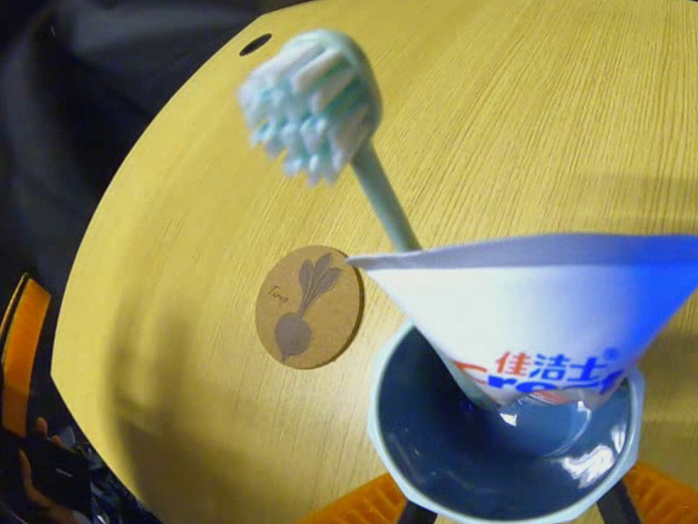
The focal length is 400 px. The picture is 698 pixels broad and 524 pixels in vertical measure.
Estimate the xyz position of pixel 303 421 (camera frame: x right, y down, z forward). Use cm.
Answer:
(-3.5, 10.6, 22.4)

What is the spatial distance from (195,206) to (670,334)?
392 mm

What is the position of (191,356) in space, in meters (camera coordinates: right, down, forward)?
(-0.135, 0.078, 0.293)

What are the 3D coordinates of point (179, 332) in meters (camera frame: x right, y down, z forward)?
(-0.152, 0.059, 0.309)

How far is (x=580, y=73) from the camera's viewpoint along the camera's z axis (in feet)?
0.724

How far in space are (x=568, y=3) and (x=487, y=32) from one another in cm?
9.9

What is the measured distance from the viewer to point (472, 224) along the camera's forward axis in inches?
8.42

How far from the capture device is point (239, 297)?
28.4 cm

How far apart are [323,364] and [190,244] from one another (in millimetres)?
193

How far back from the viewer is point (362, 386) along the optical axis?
213 mm

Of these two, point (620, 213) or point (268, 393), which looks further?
point (268, 393)

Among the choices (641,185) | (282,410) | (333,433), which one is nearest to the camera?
(641,185)

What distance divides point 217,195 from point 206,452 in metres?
0.238

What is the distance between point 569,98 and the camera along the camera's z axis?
0.217 m

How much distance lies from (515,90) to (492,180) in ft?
0.304

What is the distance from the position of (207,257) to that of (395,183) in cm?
17.3

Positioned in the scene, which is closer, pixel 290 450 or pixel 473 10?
pixel 290 450

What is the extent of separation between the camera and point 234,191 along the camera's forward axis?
0.334m

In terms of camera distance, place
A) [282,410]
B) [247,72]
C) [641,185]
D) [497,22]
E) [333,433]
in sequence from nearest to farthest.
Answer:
[641,185] < [333,433] < [282,410] < [497,22] < [247,72]

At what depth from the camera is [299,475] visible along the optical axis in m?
0.214

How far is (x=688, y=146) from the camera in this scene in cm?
16.2

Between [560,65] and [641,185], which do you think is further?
[560,65]

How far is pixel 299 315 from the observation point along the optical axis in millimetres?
250
